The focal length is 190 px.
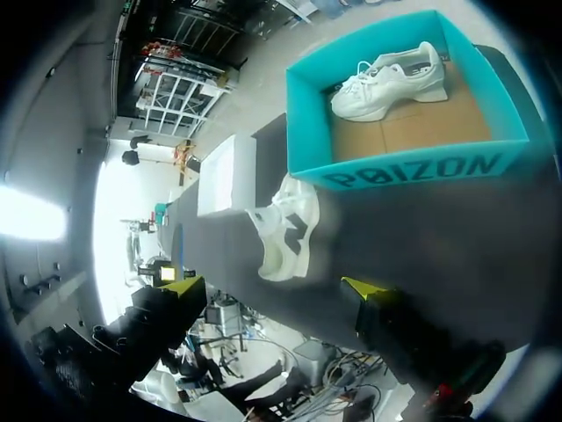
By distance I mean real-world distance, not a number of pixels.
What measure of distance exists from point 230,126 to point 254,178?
248.9 cm

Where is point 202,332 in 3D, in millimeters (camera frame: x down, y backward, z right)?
(2844, -3467, -1717)

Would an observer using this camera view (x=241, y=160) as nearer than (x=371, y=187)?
No

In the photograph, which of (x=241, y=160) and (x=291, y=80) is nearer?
(x=291, y=80)

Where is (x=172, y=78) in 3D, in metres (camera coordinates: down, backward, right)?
(-2.875, -2.765, -2.211)

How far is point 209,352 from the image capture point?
2112 mm

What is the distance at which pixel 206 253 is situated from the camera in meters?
1.039

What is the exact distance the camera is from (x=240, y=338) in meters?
2.058

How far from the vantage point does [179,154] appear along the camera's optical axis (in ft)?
14.097

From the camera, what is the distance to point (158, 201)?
3928 mm

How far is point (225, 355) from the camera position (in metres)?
2.559

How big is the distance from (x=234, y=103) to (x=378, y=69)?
3098 millimetres

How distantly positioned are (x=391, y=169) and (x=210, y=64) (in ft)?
12.158

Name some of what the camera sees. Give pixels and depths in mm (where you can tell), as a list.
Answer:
- lid (229, 176)
- standing shoe (285, 229): 431 mm
- shoebox (413, 168): 211 mm

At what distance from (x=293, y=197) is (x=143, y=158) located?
4.885 meters

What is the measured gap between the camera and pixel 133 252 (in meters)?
1.362

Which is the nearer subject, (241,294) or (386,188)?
(386,188)

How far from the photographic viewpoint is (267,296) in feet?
1.946
